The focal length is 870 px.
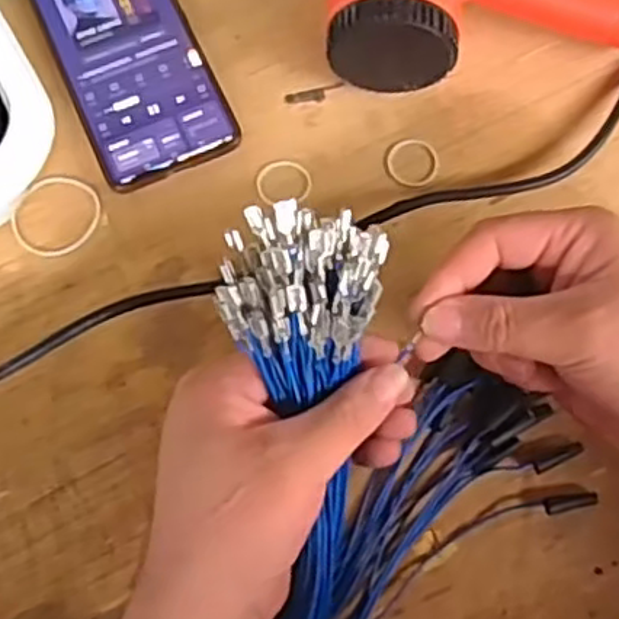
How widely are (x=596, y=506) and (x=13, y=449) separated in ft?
0.93

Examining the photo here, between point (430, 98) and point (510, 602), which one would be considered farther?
point (430, 98)

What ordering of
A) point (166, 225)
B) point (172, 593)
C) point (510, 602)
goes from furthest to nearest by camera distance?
point (166, 225), point (510, 602), point (172, 593)

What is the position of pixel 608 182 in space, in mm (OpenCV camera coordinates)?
(165, -70, 472)

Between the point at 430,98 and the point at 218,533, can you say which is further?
the point at 430,98

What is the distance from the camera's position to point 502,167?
18.77 inches

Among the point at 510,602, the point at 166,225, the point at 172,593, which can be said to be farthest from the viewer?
the point at 166,225

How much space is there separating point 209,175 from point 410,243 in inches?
4.60

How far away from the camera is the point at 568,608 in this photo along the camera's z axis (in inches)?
15.83

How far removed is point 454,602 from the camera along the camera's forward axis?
40.7 centimetres

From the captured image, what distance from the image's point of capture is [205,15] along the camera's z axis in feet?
1.68

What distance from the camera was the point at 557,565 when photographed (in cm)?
40.9

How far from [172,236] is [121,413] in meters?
0.10

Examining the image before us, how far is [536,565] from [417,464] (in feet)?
0.23

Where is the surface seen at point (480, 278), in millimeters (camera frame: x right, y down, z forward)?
(72, -13, 366)

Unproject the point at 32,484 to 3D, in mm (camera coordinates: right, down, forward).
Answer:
(-133, 84, 430)

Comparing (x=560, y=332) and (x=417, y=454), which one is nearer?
(x=560, y=332)

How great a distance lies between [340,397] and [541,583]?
0.14m

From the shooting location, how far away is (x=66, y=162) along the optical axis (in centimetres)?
48.2

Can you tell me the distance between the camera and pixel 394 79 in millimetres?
471

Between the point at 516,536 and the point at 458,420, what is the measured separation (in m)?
0.06

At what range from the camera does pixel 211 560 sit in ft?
1.09

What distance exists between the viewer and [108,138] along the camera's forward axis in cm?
47.8
